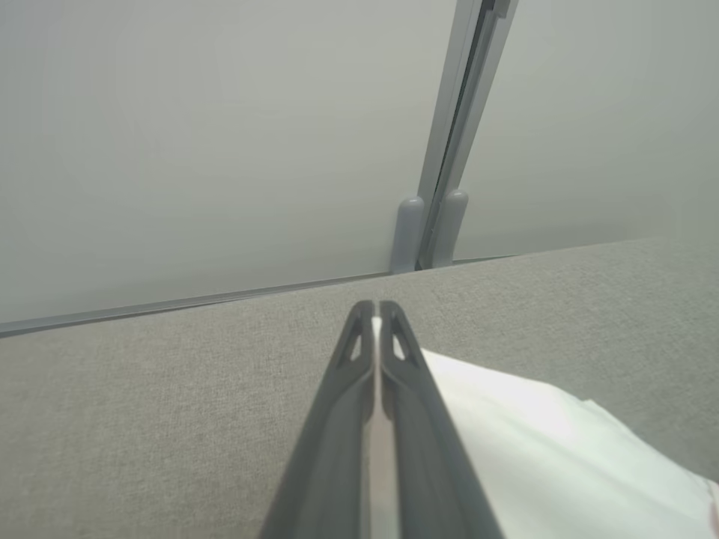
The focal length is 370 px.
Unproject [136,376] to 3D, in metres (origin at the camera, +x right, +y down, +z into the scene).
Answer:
(-0.113, 0.055, 0.190)

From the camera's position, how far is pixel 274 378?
19.1cm

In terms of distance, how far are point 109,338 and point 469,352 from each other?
0.204 meters

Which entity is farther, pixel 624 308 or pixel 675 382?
pixel 624 308

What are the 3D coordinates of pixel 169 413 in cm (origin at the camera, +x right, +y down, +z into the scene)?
(-9.0, 6.9, 17.5)

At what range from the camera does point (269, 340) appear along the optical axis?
210mm

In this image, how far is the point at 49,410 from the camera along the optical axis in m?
0.174

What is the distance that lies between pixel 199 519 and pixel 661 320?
11.46 inches

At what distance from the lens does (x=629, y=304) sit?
0.794ft

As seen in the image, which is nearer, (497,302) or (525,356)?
(525,356)

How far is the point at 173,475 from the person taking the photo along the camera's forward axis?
15.4cm

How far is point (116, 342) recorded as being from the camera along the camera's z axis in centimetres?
20.7

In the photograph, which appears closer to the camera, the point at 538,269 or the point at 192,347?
the point at 192,347

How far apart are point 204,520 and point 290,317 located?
0.111m

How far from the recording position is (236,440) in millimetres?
166

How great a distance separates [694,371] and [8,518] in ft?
1.150

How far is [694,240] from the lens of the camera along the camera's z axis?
1.024 ft

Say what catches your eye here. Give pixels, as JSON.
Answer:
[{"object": "white panel", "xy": [541, 448]}]
